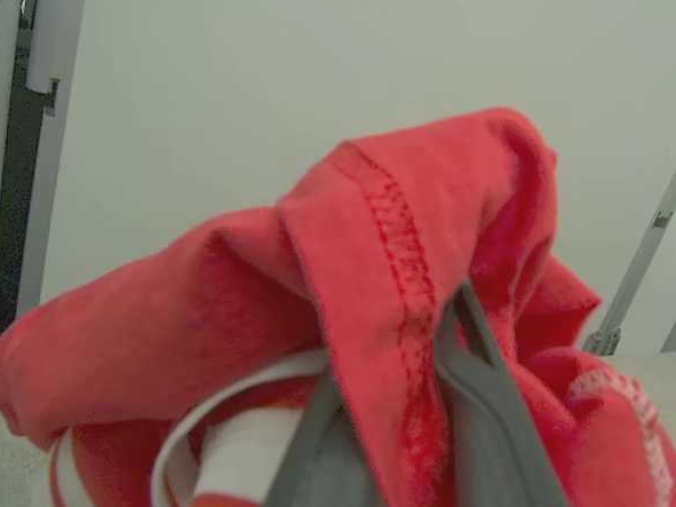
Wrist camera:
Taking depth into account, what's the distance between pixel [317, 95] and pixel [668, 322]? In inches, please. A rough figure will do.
around 39 inches

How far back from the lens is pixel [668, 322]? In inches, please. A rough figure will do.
around 46 inches

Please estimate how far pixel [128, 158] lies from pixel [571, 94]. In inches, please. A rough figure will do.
around 25 inches

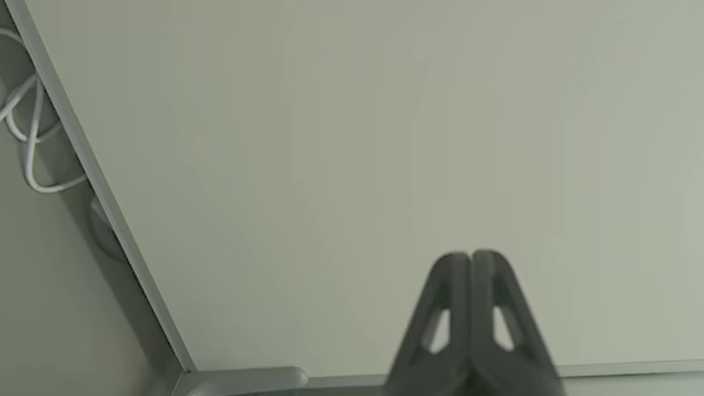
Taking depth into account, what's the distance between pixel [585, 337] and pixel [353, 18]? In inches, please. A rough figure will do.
around 21 inches

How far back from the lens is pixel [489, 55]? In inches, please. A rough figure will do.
around 25 inches

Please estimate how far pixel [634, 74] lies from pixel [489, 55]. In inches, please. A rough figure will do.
around 6 inches

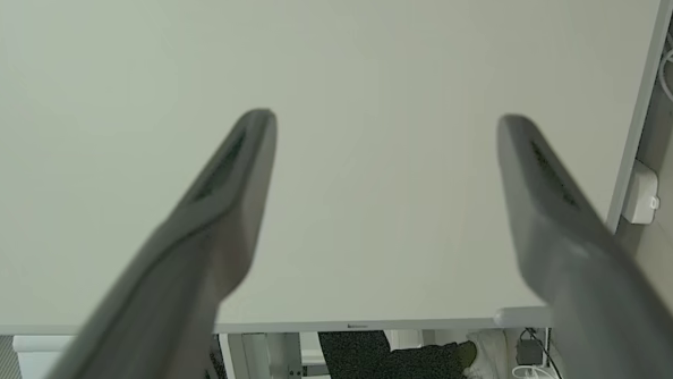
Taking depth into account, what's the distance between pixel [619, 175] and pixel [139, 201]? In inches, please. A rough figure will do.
around 29 inches

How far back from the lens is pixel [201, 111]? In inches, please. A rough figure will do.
around 31 inches

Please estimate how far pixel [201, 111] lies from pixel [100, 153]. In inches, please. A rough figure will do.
around 7 inches

